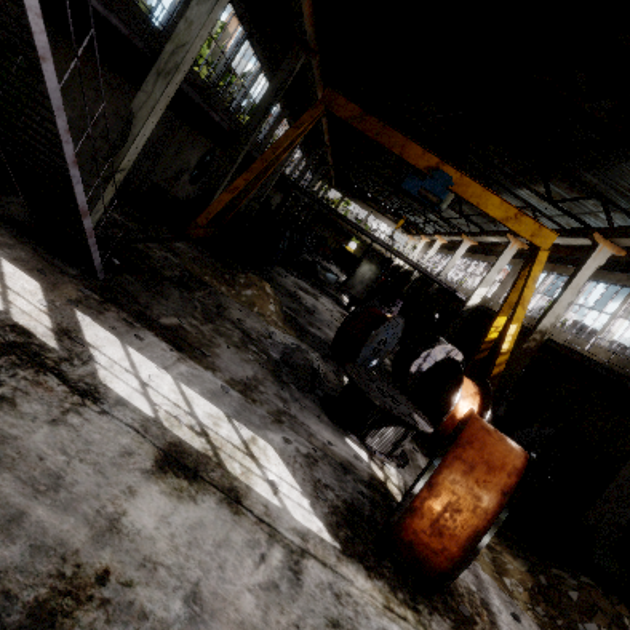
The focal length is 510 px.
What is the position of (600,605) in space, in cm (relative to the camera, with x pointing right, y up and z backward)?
(428, -434, -843)

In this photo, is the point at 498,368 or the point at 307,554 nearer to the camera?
the point at 307,554

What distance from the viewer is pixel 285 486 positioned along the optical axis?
6657 millimetres

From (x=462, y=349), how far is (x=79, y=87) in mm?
27266

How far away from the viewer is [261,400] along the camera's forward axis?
8655 millimetres

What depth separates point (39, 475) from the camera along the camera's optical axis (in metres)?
4.21

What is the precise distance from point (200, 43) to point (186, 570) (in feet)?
31.5

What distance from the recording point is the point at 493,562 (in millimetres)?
8760

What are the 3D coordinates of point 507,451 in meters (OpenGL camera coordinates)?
(2.26, -1.59, -6.39)

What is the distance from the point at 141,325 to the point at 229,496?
366 cm

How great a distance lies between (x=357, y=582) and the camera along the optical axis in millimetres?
5840

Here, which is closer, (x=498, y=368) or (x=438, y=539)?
(x=438, y=539)

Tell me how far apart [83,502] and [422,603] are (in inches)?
164

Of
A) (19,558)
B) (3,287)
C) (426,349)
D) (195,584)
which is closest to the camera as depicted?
(19,558)

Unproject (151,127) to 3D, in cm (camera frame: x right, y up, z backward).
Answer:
(-347, 398, -1030)

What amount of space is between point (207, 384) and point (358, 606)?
145 inches

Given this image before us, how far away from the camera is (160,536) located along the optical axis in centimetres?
452

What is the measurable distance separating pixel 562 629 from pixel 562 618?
16 cm

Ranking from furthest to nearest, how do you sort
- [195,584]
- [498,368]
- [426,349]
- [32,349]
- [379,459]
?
[498,368] → [426,349] → [379,459] → [32,349] → [195,584]

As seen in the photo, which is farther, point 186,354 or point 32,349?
point 186,354

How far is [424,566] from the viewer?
20.7ft

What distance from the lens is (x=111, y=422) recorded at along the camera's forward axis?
5459 millimetres

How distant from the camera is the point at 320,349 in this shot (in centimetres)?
1469
